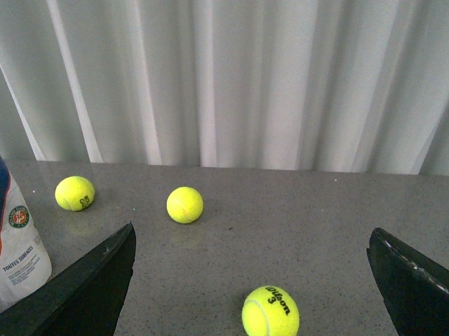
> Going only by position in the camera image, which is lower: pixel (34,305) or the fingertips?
Pixel (34,305)
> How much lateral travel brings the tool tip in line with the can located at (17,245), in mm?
270 mm left
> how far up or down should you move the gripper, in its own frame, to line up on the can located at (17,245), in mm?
187 mm down
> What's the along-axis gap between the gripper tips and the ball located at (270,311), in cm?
11.2 cm
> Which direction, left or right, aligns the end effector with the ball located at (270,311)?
Right
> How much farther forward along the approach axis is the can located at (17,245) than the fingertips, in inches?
7.0 in
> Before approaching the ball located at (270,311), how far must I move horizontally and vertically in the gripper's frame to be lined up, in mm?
42 mm right and 217 mm down
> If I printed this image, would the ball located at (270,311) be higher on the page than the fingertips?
No
